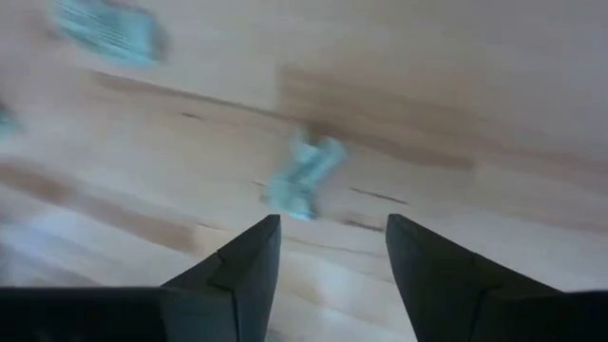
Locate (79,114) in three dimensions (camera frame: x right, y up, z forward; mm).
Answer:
(-141, 37, 191)

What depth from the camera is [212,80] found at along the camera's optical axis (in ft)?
0.479

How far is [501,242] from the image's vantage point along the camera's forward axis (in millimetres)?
138

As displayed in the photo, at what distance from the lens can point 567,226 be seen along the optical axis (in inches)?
4.90

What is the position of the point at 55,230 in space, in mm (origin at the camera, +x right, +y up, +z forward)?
(-234, -54, 285)

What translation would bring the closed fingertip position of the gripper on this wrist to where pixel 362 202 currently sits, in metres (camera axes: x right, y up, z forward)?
(0.018, 0.004, 0.043)

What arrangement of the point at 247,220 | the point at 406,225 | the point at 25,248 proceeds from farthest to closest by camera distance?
the point at 25,248 > the point at 247,220 > the point at 406,225

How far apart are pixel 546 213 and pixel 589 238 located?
0.065ft

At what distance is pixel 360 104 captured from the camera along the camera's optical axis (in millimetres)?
128

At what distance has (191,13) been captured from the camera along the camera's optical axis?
0.434 ft

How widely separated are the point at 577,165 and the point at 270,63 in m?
0.125

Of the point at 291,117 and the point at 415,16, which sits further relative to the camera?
the point at 291,117

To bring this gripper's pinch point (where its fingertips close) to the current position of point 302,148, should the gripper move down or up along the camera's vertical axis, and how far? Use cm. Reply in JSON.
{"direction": "up", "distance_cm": 2.9}

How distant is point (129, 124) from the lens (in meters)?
0.180

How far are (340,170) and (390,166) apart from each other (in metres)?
0.024

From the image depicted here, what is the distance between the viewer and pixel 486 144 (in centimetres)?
11.9

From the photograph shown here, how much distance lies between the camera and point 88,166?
0.707 ft

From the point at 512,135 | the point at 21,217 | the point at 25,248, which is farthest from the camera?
the point at 25,248

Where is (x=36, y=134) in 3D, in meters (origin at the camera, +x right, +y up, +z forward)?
(-0.191, 0.027, 0.217)

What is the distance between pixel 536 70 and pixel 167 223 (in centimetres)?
22.1

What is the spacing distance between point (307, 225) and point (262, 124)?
62 millimetres

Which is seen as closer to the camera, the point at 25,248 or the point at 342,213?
the point at 342,213

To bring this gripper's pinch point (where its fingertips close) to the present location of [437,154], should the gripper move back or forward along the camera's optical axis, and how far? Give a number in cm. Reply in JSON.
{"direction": "forward", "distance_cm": 1.8}

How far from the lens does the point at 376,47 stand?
0.377ft

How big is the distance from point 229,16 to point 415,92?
0.269ft

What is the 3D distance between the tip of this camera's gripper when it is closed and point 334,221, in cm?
5.6

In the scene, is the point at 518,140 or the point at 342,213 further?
the point at 342,213
